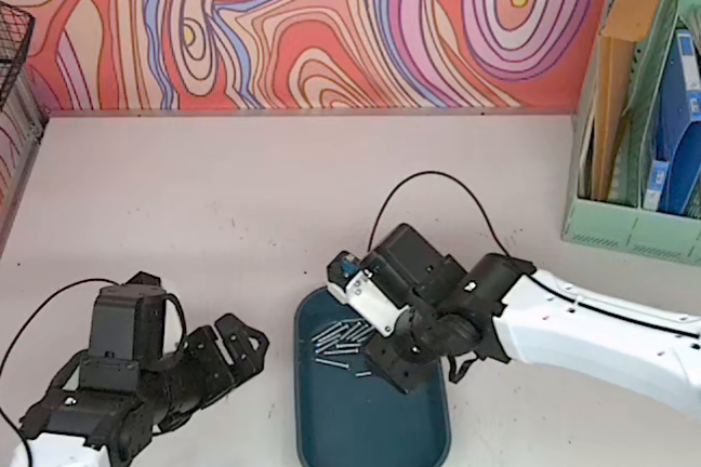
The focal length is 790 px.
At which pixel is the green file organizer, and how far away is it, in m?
(690, 121), 0.919 m
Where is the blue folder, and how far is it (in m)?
(670, 182), 0.998 m
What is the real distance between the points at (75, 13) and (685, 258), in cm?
90.3
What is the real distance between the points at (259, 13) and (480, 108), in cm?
37.8
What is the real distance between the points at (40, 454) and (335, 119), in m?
0.779
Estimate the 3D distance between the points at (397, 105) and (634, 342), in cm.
76.6
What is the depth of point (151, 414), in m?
0.649
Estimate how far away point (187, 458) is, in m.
0.890
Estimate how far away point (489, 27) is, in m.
1.157
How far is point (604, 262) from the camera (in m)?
1.058
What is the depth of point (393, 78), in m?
1.225
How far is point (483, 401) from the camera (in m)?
0.931
